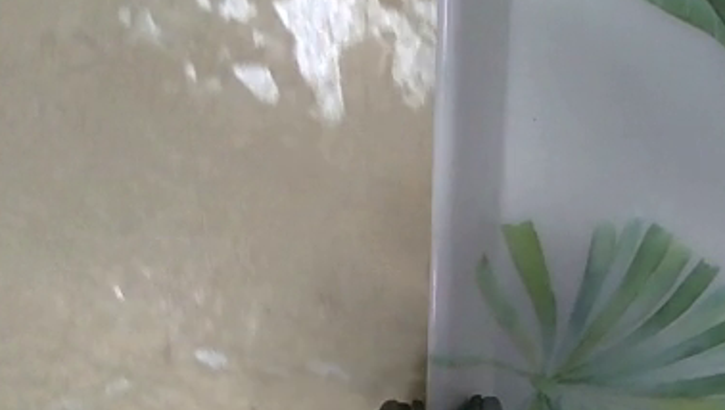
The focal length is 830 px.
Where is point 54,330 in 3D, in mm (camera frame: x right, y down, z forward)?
(-57, 24, 163)

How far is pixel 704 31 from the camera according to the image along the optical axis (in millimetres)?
134

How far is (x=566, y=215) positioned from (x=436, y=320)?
0.101 feet

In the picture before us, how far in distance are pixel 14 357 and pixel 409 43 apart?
0.313 ft

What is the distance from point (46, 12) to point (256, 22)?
0.04 meters

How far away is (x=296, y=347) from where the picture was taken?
158mm

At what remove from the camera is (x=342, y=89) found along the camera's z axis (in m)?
0.15

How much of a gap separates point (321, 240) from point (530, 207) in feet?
0.13

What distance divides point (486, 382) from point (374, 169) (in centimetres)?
4.4

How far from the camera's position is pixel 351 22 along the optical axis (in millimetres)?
145

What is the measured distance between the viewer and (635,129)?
139 millimetres

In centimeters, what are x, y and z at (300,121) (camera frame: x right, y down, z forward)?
(-1.0, -1.4, 14.9)

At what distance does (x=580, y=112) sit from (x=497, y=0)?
2.3 cm

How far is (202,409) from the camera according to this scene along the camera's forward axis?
16.3 cm

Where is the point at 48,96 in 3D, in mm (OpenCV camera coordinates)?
(-53, -18, 155)

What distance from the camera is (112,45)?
15.2 centimetres

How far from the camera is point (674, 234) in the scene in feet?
0.46

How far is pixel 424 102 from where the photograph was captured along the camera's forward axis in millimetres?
145
